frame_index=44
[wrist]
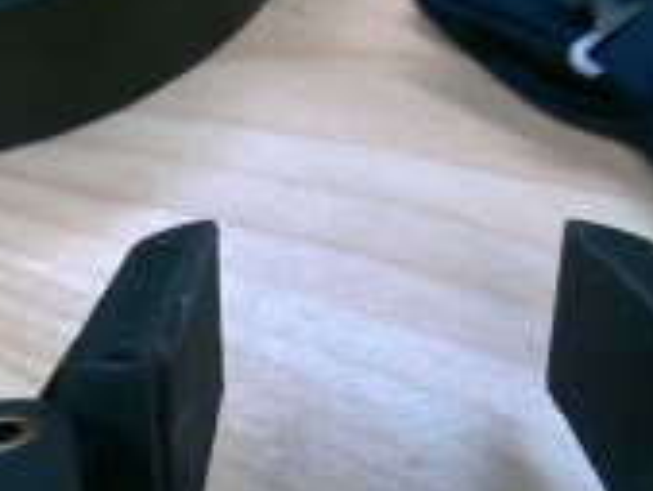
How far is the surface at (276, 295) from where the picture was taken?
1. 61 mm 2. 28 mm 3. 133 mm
3
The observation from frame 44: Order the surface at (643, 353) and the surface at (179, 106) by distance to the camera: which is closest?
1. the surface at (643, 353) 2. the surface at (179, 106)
1
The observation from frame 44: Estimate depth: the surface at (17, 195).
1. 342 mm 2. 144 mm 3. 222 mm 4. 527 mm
2
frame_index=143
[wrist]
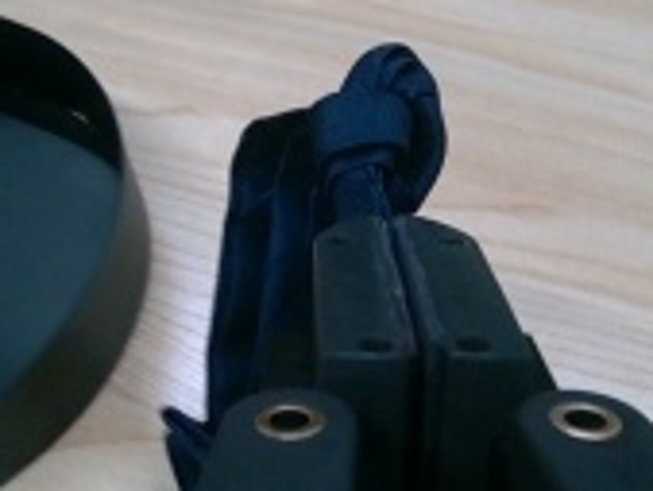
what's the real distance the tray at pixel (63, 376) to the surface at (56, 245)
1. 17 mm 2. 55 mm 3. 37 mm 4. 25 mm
2
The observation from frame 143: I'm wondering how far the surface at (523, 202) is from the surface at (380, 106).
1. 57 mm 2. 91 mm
2
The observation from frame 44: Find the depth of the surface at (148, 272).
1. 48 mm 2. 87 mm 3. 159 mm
2
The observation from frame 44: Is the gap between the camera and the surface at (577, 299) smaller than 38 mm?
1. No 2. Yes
1
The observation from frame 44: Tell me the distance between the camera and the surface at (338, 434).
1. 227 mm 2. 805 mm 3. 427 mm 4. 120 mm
4
